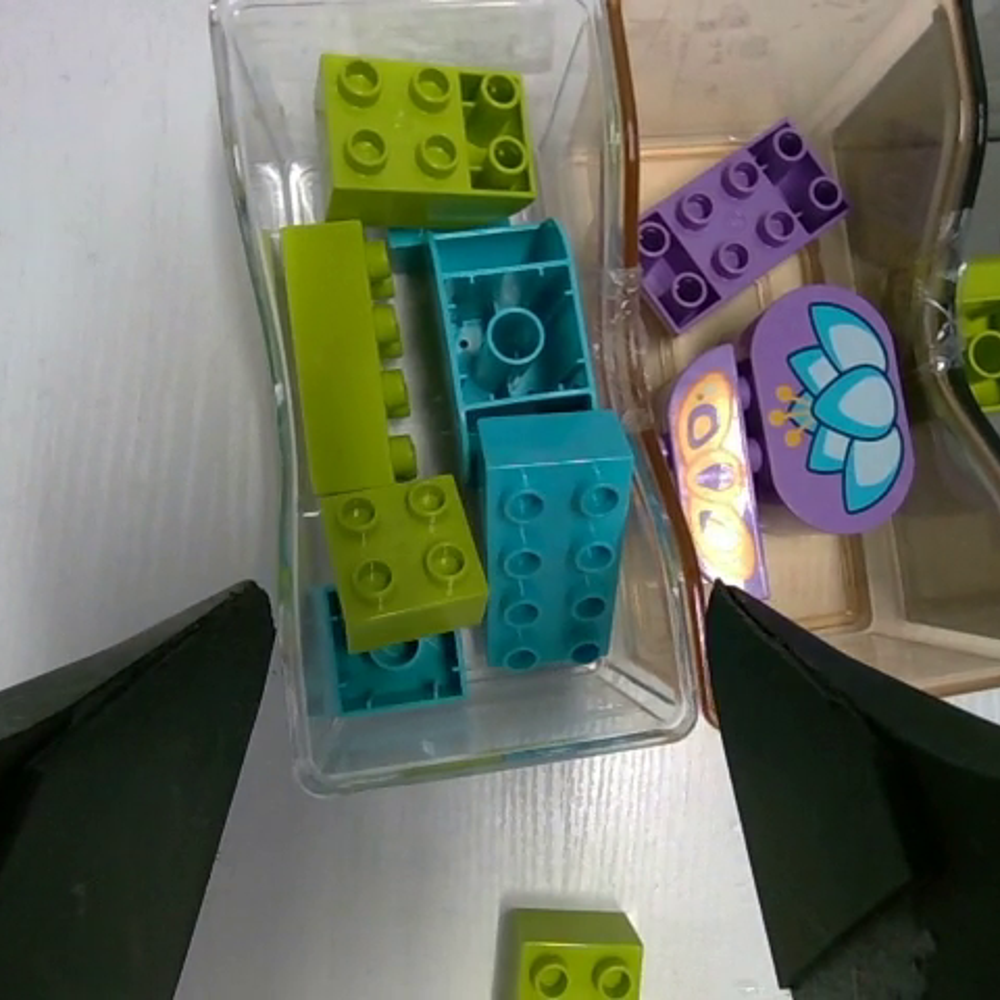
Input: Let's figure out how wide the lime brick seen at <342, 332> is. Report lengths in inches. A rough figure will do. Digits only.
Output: 1
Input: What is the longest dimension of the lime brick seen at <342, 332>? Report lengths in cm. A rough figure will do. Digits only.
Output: 6
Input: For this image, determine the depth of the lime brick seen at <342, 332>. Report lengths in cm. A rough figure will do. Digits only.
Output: 19
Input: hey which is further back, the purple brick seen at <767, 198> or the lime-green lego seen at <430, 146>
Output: purple brick
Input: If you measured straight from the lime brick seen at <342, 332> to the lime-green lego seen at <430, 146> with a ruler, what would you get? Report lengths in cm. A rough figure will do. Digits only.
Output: 5
